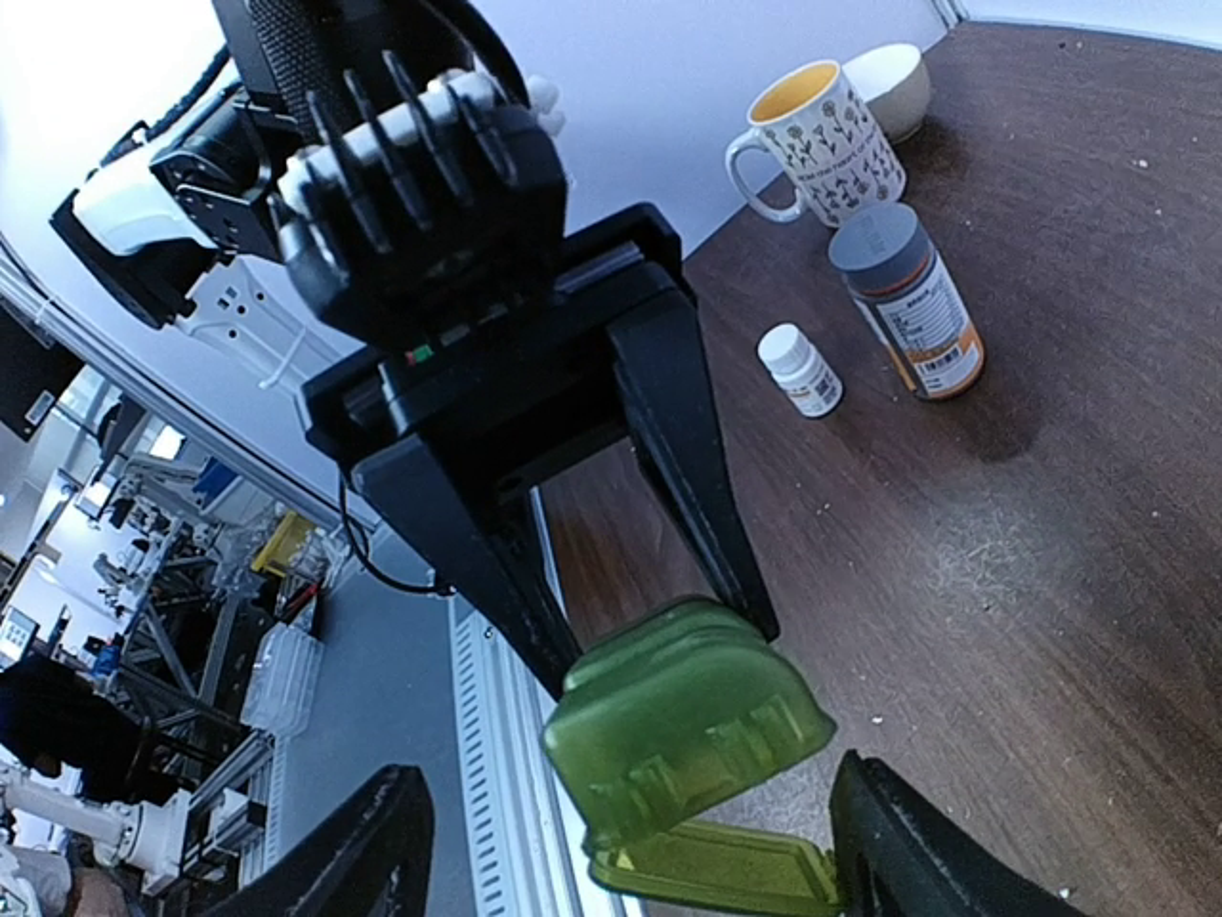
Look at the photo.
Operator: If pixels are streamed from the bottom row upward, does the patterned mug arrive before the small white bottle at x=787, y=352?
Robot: No.
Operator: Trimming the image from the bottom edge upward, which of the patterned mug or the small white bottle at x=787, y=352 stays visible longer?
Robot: The patterned mug.
